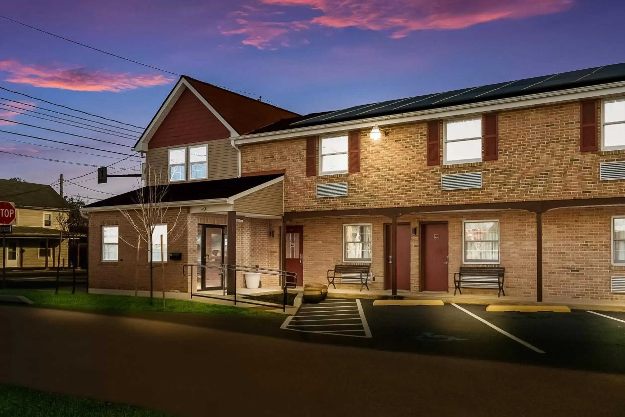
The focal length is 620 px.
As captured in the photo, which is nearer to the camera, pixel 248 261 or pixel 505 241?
pixel 505 241

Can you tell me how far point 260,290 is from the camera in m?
23.7

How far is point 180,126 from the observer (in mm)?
27240

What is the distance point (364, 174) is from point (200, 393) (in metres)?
15.2

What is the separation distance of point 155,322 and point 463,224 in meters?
11.3

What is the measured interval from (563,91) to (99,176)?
88.9ft

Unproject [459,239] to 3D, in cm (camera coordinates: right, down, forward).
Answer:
(508, 107, 2154)

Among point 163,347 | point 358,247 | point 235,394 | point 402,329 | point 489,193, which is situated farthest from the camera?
point 358,247

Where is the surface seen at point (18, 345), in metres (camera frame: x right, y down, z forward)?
(-5.55, 2.59, 11.60)

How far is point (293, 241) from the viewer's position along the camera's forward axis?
986 inches

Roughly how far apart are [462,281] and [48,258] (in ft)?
136

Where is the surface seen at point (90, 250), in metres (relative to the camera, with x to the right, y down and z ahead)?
(-8.95, 1.69, 24.79)

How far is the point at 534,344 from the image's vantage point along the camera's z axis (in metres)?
11.8

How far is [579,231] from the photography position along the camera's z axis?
63.6ft

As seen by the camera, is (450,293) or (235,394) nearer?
(235,394)

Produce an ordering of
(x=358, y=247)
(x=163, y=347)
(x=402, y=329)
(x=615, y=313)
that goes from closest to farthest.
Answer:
1. (x=163, y=347)
2. (x=402, y=329)
3. (x=615, y=313)
4. (x=358, y=247)

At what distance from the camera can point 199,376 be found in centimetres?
896

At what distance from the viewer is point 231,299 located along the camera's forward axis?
19434mm

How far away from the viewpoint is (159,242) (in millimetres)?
22837

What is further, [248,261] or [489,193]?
[248,261]

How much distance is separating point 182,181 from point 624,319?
18092 millimetres

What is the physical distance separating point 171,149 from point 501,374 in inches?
832

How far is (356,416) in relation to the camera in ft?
22.8
